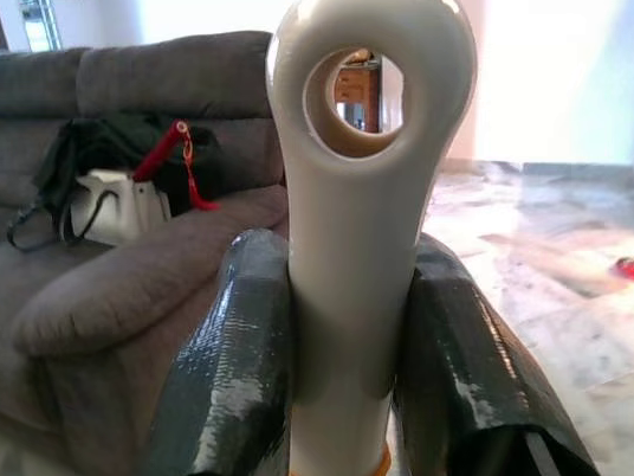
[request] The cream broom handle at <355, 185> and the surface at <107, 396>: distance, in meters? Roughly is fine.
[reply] 0.89 meters.
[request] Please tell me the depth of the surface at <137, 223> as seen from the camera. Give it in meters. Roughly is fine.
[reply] 1.09 meters.
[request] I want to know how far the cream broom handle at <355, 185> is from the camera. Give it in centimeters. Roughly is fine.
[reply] 6 centimeters.
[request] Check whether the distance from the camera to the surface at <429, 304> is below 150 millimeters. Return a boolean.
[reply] True
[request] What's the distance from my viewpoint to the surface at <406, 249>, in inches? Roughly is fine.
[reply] 3 inches.
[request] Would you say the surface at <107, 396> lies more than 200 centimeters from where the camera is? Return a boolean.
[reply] False
